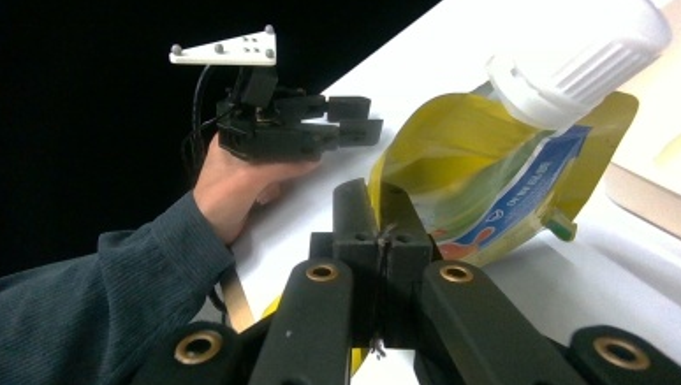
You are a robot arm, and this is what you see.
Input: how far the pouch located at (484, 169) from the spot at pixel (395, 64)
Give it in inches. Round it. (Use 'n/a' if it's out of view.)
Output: ~14 in
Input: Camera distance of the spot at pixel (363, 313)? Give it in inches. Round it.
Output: ~3 in
